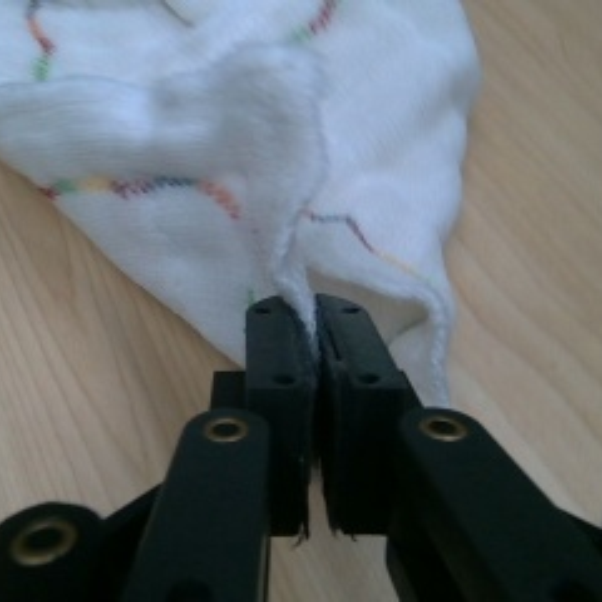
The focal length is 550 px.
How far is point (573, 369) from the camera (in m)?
0.16
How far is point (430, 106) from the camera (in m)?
0.18
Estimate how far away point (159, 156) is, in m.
0.15
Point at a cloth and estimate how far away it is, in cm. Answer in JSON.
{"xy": [174, 119], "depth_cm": 15.2}
